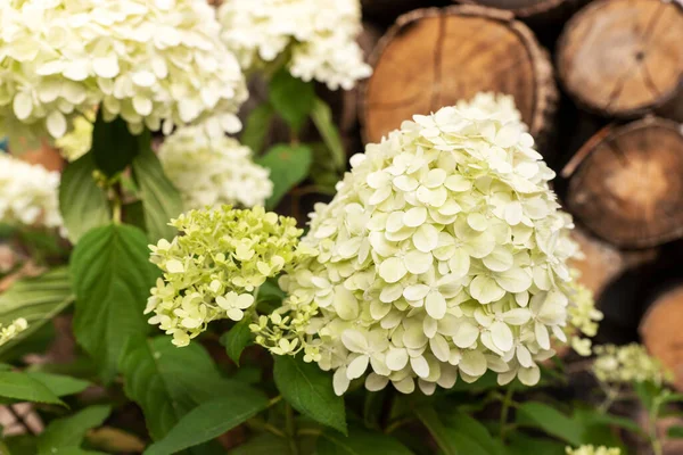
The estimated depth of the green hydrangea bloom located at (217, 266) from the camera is 0.516 m.
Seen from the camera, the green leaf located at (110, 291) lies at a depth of 0.636 m.
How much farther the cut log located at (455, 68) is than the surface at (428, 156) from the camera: 0.360 m.
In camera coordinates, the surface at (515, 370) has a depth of 0.543 m.
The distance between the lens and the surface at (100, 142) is 0.659 m.
